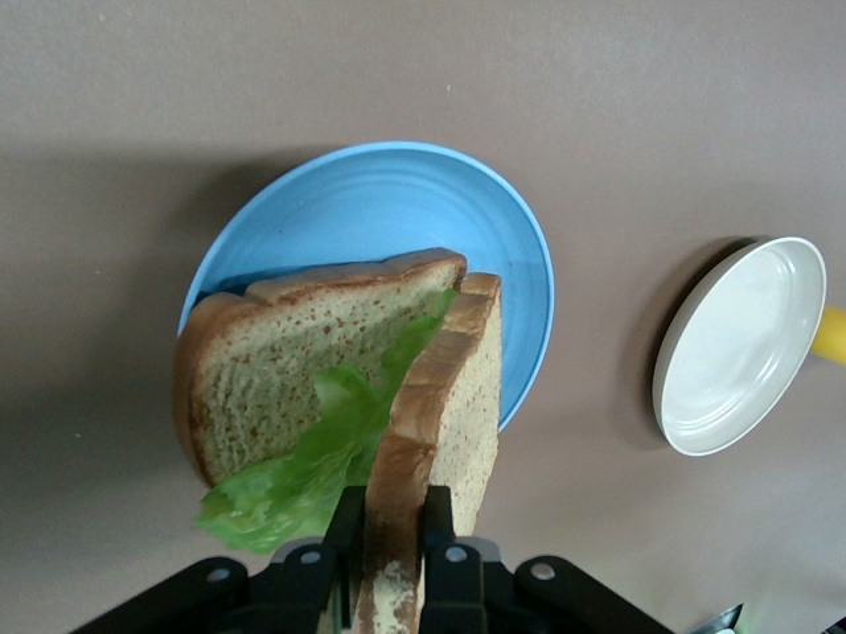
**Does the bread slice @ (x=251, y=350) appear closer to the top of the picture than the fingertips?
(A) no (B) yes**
(B)

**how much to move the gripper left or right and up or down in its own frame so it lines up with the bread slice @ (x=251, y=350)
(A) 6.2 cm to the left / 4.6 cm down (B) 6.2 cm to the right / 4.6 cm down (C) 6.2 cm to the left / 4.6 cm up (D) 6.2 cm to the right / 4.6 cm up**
(C)

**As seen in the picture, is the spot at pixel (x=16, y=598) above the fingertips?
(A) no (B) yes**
(A)

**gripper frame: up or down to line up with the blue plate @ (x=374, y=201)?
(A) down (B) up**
(B)

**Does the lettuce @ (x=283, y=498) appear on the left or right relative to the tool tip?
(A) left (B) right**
(A)

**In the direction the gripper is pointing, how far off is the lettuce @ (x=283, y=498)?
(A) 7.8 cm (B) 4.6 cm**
(B)

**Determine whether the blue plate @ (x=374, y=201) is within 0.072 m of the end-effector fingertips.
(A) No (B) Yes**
(A)

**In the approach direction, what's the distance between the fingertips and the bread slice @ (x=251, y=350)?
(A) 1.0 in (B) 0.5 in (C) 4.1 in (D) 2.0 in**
(D)

